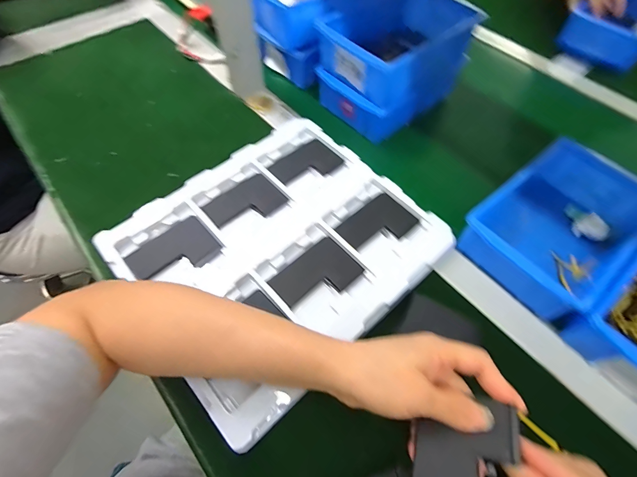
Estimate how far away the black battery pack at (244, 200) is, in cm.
41.5
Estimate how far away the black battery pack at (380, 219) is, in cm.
39.9
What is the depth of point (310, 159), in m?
0.447
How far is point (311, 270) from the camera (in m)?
0.373
